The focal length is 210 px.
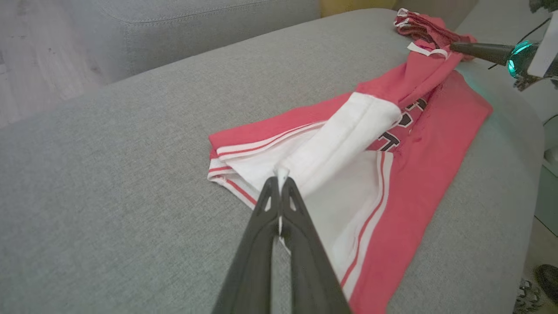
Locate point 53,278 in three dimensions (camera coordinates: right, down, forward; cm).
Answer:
(-15.0, 7.5, 13.2)

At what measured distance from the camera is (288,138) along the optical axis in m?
0.202

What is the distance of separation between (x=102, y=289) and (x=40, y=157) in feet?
0.439

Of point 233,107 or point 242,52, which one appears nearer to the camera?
point 233,107

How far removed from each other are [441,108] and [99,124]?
1.340ft

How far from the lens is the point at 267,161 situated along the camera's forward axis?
0.182 metres

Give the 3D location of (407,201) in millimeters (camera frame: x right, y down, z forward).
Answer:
(122, 34, 200)

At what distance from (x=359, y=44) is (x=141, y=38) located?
382mm

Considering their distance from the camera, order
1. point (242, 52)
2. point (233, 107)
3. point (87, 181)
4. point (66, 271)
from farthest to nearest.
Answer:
point (242, 52) > point (233, 107) > point (87, 181) > point (66, 271)

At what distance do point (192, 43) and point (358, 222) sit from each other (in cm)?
44.1

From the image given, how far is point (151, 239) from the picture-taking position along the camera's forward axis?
154 millimetres

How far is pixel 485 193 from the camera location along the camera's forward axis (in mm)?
252

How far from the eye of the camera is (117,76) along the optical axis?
416 millimetres

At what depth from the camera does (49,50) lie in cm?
71.6

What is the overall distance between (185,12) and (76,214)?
1.320 feet

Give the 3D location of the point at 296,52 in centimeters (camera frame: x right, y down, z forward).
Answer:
(2.6, -17.0, 31.5)

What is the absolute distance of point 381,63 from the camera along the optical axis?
0.334 m

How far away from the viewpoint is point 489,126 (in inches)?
12.80

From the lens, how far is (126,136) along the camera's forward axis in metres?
0.195

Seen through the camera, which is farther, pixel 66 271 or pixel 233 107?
pixel 233 107

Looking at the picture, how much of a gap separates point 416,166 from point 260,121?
0.172 m

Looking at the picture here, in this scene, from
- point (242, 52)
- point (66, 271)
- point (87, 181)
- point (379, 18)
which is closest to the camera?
point (66, 271)
